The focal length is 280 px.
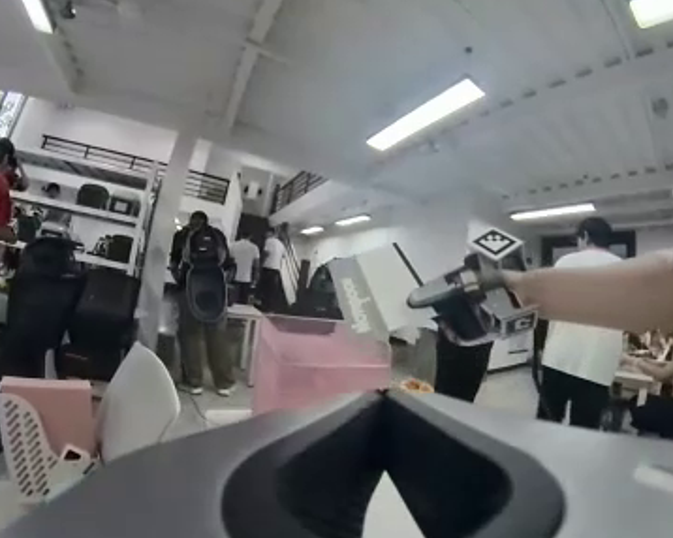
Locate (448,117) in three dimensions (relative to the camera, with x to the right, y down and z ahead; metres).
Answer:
(1.053, -1.461, 2.379)

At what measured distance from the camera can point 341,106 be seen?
2556 millimetres

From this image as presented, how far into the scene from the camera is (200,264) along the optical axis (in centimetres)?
227.8

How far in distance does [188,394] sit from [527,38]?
3865mm

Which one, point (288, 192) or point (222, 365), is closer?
point (222, 365)

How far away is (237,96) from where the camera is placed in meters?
2.374

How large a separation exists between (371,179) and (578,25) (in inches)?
118.85

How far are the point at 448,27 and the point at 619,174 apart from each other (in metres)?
2.894

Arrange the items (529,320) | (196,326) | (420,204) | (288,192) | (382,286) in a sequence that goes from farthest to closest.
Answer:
(288,192), (420,204), (196,326), (382,286), (529,320)

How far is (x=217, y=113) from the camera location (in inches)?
117.89

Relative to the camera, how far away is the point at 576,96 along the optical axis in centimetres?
143.4

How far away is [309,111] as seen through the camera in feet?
9.005

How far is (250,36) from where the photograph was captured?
1.601 meters

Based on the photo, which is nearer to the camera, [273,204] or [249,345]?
[249,345]

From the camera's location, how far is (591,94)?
1347 mm

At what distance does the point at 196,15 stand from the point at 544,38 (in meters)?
2.471

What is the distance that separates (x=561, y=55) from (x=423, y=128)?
150.8 cm

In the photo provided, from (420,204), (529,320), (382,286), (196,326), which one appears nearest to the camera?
(529,320)

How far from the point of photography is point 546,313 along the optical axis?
1.099ft

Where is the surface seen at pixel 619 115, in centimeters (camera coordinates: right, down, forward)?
(245.5, -134.1, 157.3)

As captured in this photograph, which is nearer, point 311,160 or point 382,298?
point 382,298

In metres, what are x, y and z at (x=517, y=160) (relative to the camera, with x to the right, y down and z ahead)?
(2.137, -1.284, 2.825)

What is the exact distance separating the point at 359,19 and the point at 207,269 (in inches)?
86.52
